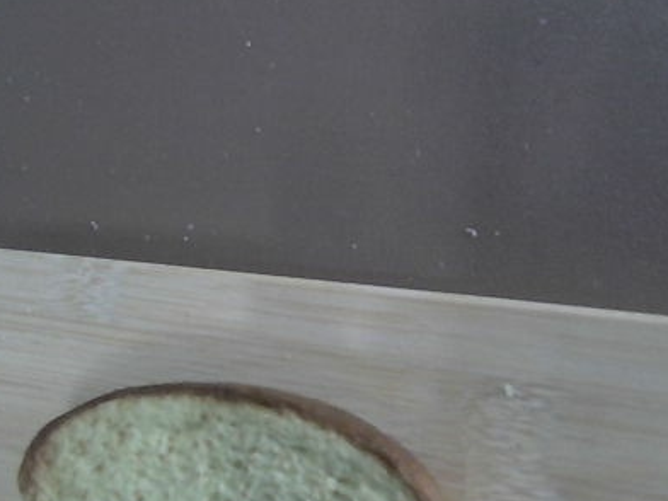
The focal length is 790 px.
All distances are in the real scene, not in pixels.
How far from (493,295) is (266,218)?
64mm

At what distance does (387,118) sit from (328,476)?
0.306ft

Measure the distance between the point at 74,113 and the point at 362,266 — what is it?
0.103 metres

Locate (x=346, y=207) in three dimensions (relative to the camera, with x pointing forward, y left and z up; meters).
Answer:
(0.206, -0.003, 0.011)

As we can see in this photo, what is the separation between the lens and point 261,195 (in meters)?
0.215

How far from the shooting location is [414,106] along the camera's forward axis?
0.204 metres

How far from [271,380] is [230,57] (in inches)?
3.66

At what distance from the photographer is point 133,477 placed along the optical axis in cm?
17.6

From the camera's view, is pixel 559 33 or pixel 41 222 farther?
pixel 41 222

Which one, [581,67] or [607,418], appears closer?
[607,418]

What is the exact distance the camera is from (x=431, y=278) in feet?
0.642

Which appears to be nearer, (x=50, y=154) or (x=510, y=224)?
(x=510, y=224)

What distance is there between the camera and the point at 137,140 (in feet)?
0.754

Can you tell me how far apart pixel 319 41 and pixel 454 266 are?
0.235ft

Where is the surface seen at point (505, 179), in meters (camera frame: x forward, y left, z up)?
(0.193, -0.042, 0.017)

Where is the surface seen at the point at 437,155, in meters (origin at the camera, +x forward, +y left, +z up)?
(0.200, -0.026, 0.024)

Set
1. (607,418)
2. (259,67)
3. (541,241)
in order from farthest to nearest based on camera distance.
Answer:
1. (259,67)
2. (541,241)
3. (607,418)

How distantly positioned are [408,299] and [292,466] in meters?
0.047

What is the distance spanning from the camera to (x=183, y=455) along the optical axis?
6.83 inches

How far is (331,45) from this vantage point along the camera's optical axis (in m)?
0.214

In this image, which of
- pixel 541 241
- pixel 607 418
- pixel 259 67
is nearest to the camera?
pixel 607 418

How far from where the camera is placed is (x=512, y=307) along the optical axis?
0.576ft

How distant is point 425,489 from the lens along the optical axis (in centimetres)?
15.8
